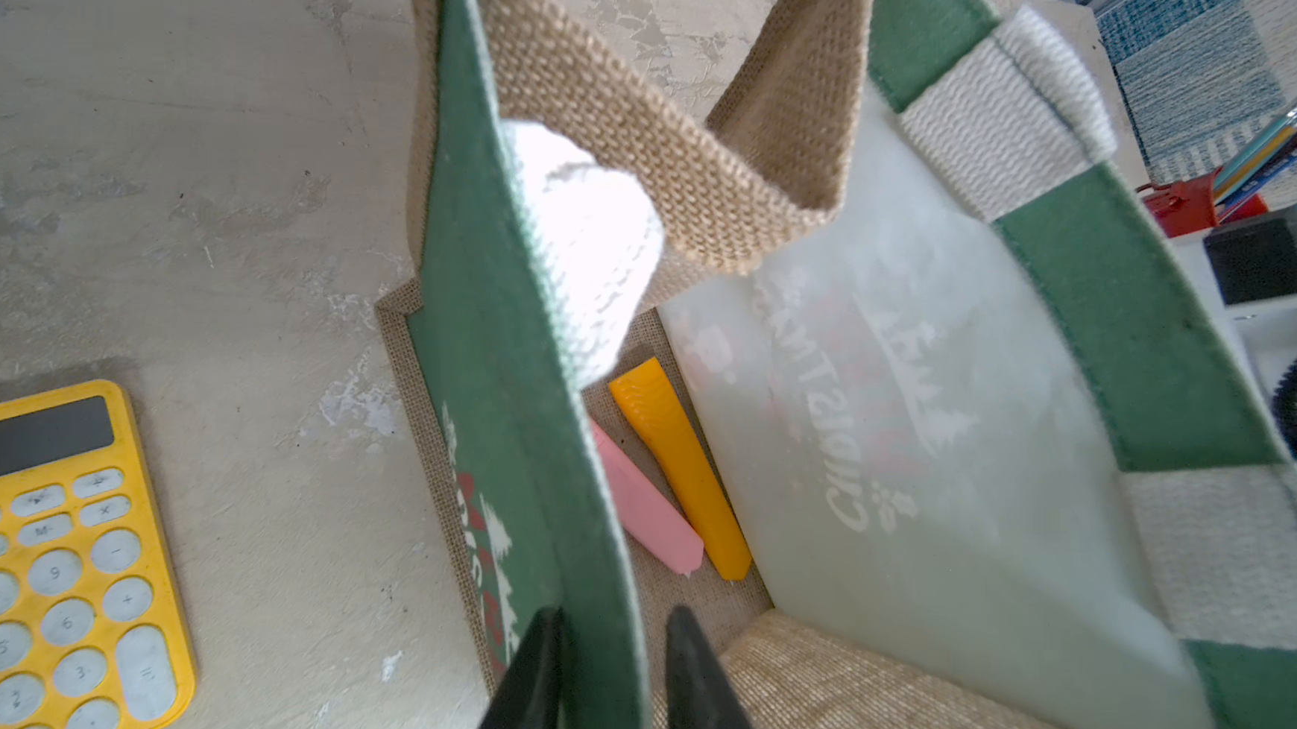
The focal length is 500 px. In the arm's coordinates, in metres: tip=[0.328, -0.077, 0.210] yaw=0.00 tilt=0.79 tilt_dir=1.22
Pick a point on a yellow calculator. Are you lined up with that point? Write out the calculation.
Yellow calculator: pixel (57, 642)
Where the gripper would land if lowered straight down: (500, 535)
Offset right in the picture ≈ -0.172 m
Offset up in the picture ≈ -0.032 m
Picture right, in the arm's axes = (cos(yaw), sin(yaw)) = (cos(0.00), sin(0.00)) = (1.000, 0.000)
Picture up, in the arm's axes = (-sin(yaw), cos(yaw)) = (0.000, 1.000)
Move = offset right · picture right + offset up · picture up = -0.172 · (1.000, 0.000) + (-0.032) · (0.000, 1.000) = (-0.172, -0.032) m
Target = tip + move = (0.328, -0.077) + (-0.172, -0.032) = (0.156, -0.109) m
Distance to move = √((-0.172)² + (-0.032)²) = 0.175 m
Lined up (within 0.02 m)? 0.175 ≥ 0.02, so no
